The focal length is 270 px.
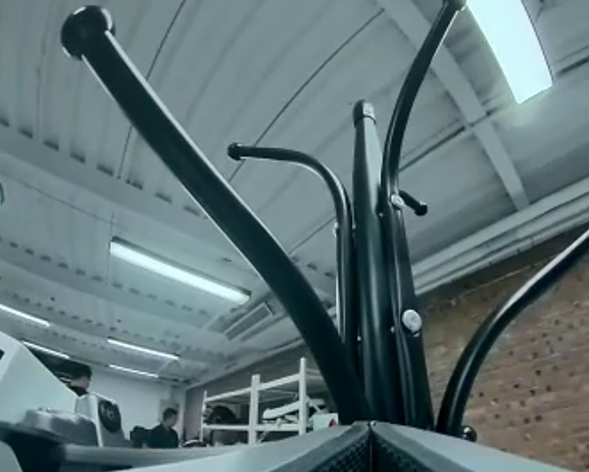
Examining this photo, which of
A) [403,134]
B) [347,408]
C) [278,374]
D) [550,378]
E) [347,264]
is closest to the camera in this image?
[347,408]

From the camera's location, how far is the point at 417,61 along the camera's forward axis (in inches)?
8.05

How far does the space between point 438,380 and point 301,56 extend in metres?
2.297

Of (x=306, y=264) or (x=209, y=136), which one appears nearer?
(x=209, y=136)

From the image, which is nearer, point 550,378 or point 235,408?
point 550,378

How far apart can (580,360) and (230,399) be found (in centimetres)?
423.5

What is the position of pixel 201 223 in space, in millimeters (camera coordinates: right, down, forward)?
(-747, -111, 2241)

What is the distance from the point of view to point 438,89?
1.243 meters

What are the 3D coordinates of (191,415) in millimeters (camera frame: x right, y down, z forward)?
(-2413, 3631, 4979)

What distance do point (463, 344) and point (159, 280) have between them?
3.265m

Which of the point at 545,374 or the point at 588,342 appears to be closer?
the point at 588,342

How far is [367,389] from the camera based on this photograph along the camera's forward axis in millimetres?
113

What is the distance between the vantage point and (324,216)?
6.950 feet

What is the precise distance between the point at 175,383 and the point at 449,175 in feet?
20.570

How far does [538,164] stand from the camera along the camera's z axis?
1.368 meters

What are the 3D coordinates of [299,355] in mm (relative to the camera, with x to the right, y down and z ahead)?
(18, 1539, 3305)

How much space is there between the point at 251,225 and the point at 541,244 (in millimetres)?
2230

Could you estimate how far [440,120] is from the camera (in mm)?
1367

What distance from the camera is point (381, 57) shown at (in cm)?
120.1

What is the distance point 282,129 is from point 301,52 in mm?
449

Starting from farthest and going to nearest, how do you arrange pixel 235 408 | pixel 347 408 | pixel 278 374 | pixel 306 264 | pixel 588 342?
pixel 235 408 > pixel 278 374 > pixel 306 264 > pixel 588 342 > pixel 347 408

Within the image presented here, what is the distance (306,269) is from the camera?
265.1cm

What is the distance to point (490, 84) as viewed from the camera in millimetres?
1136
